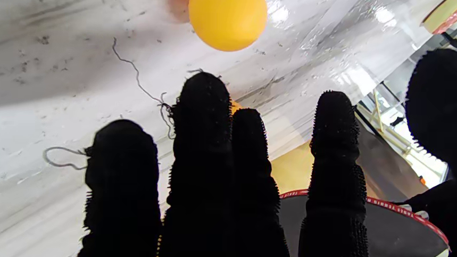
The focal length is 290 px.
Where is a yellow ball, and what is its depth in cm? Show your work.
Position in the image: (226, 6)
Endpoints: (189, 9), (266, 9)
Size in the image = 266 - 189 = 77 px
Actual size ≈ 3.7 cm
Distance from the camera = focal length · actual size / size in the image = 290 · 3.7 / 77 = 13.9 cm
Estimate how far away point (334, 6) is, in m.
0.268
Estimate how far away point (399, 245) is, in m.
0.240
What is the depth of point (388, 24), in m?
0.427
